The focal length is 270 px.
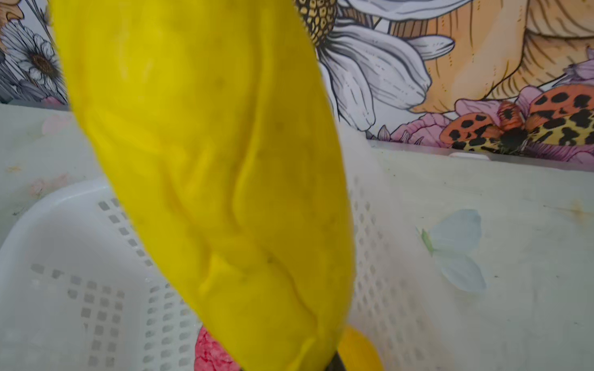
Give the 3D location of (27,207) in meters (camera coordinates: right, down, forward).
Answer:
(-0.356, 0.028, 0.350)

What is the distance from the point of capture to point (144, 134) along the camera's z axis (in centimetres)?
4.5

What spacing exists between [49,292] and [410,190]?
327mm

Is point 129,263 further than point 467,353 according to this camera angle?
Yes

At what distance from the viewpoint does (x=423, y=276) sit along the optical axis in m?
0.141

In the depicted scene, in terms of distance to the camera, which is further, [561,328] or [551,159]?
[551,159]

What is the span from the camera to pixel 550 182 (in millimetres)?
284

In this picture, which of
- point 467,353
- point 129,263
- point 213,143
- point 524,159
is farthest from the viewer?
point 524,159

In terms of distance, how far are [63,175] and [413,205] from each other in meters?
0.462

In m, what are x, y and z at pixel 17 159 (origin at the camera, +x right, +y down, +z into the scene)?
(-0.431, -0.038, 0.411)

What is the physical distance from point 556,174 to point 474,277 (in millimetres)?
152

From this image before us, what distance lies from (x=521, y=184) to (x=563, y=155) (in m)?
0.081

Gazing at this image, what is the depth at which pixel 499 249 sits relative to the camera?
251mm

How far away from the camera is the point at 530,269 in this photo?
0.237 metres

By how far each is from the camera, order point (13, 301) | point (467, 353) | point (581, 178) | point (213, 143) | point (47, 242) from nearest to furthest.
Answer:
point (213, 143) → point (467, 353) → point (13, 301) → point (47, 242) → point (581, 178)

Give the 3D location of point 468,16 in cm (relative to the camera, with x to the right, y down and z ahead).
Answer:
(14.8, -13.6, 24.4)

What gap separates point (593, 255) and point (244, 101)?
0.336 metres

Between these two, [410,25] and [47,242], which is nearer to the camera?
[47,242]

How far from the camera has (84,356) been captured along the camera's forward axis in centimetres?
19.5

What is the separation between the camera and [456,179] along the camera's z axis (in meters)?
0.299

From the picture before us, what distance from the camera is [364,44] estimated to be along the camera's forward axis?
28.4 centimetres

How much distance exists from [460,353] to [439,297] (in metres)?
0.024

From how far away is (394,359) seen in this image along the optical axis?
0.162m
